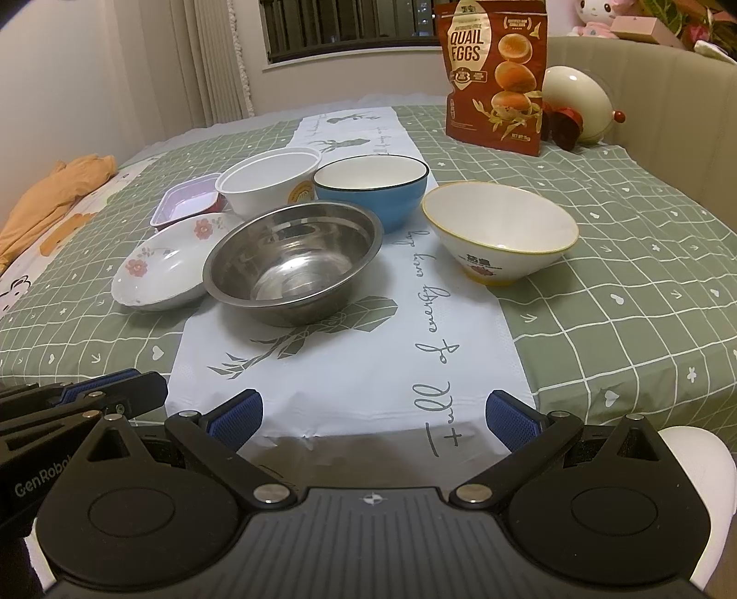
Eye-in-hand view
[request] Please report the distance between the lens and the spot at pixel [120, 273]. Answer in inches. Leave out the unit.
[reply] 13.8
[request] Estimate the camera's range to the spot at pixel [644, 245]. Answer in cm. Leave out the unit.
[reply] 33.7
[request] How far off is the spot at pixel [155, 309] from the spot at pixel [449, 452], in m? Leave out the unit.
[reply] 0.310
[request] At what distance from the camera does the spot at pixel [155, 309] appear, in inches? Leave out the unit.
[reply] 12.2
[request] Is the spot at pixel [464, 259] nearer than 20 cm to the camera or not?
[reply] No.
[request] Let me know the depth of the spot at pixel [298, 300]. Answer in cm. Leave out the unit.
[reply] 24.2
